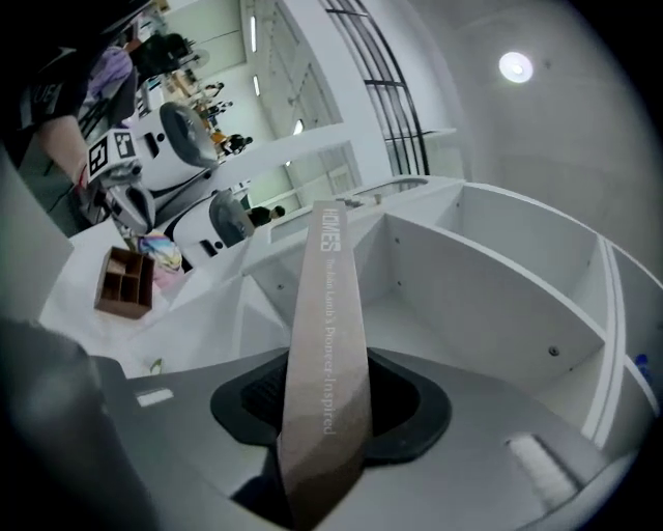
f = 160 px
Operator: Is the tan hardback book @ (323, 354) farther from the camera than the point at (424, 143), or is it the other way around?
Robot: the point at (424, 143)
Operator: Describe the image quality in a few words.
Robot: Slightly soft, with fisheye distortion and dark corners.
Operator: Find which of the point at (408, 194) and the point at (276, 288) lies farther from the camera.
Robot: the point at (408, 194)
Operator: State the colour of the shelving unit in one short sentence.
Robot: The shelving unit is white.
Operator: quick q: the point at (201, 166) farther from cam than the point at (291, 382)? (Y/N)
Robot: Y
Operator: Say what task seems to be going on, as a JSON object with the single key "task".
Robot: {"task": "handling a book with a gripper near white shelves, perhaps to shelve it"}
